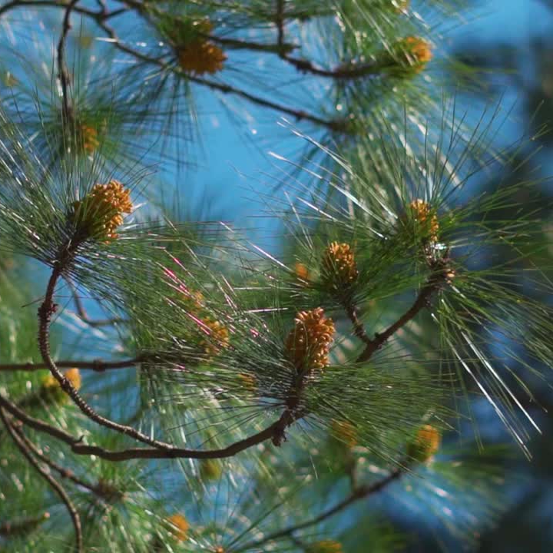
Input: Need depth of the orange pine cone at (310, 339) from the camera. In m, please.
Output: 1.25 m.
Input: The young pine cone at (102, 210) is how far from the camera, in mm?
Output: 1273 mm.
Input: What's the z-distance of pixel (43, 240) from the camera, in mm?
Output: 1276 mm.
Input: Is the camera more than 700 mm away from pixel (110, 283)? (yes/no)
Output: Yes.
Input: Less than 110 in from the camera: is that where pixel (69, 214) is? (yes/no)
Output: Yes.
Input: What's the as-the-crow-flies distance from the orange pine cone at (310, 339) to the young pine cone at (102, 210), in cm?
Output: 20 cm.
